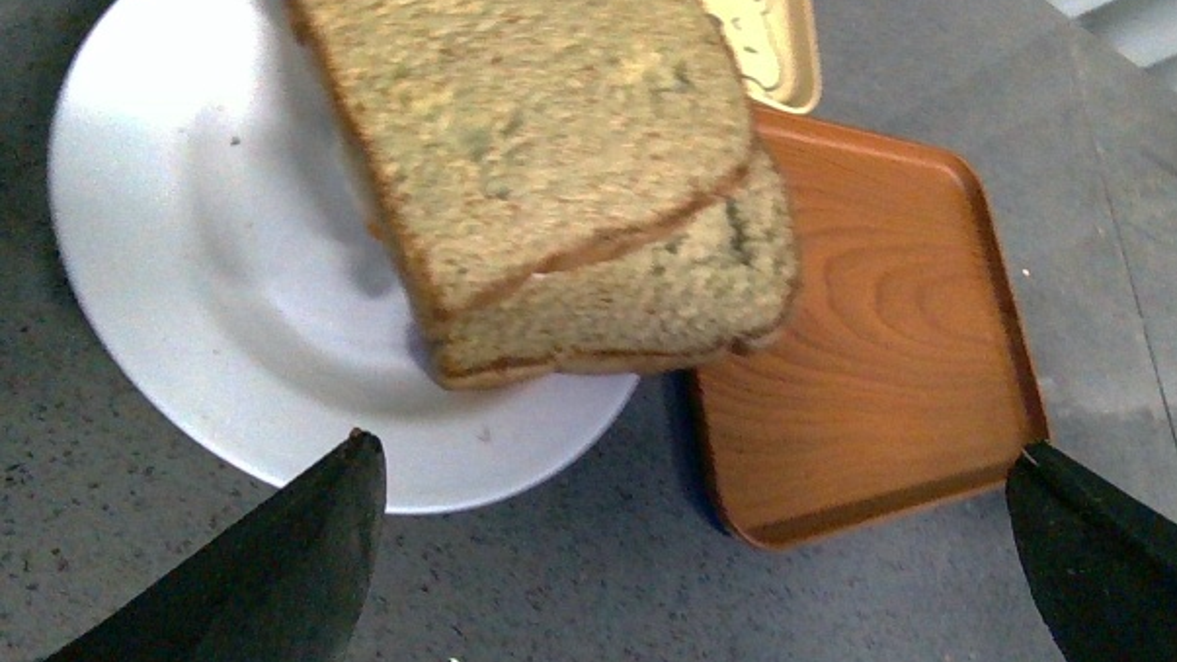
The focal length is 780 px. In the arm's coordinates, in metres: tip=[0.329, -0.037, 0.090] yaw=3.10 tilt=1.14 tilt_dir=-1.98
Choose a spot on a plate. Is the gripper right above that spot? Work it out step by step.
Plate: pixel (196, 247)
Spot straight below the gripper: (276, 589)
Error right in the image ≈ -0.048 m
Error up in the image ≈ 0.086 m
Image right, in the arm's axes = (cos(yaw), sin(yaw)) = (cos(3.10), sin(3.10)) = (-0.999, 0.042)
Image up, in the arm's axes = (-sin(yaw), cos(yaw)) = (-0.042, -0.999)
Move = error right · image right + error up · image up = -0.048 · (-0.999, 0.042) + 0.086 · (-0.042, -0.999) = (0.044, -0.088) m
Target = tip + move = (0.329, -0.037) + (0.044, -0.088) = (0.373, -0.125) m
Length of the move = √(0.044² + (-0.088)²) = 0.098 m
Lined up (within 0.02 m)? 0.098 ≥ 0.02, so no
